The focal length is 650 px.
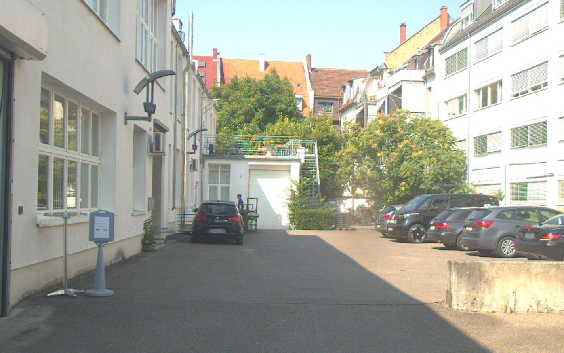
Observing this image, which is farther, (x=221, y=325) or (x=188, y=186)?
(x=188, y=186)

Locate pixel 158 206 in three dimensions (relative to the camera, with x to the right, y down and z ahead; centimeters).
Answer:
(-394, 90, 2080)

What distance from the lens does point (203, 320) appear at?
26.3ft

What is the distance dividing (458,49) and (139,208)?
116 feet

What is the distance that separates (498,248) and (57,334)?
14548mm

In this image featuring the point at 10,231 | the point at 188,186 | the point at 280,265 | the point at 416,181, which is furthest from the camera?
the point at 416,181

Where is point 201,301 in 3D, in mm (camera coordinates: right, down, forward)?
(-1120, 1664, 9077)

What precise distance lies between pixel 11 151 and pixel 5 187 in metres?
0.45

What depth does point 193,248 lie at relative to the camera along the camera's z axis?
19.7 meters

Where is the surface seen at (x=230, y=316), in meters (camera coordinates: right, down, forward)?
(-0.65, 1.69, 8.24)

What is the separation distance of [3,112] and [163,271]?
5.39 meters

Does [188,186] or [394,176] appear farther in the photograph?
[394,176]

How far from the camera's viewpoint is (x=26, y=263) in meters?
8.97

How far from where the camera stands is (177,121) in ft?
91.5

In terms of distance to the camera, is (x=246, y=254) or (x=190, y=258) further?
(x=246, y=254)

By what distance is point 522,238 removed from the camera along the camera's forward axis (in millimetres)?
16395

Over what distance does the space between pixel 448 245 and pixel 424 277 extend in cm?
955

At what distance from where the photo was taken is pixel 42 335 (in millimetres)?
7124

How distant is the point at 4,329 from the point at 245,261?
8.97m

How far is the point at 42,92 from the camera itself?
11.2m

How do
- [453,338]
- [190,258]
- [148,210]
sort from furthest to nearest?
1. [148,210]
2. [190,258]
3. [453,338]

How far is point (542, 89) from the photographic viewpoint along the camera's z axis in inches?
1409

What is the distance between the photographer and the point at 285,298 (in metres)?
9.50
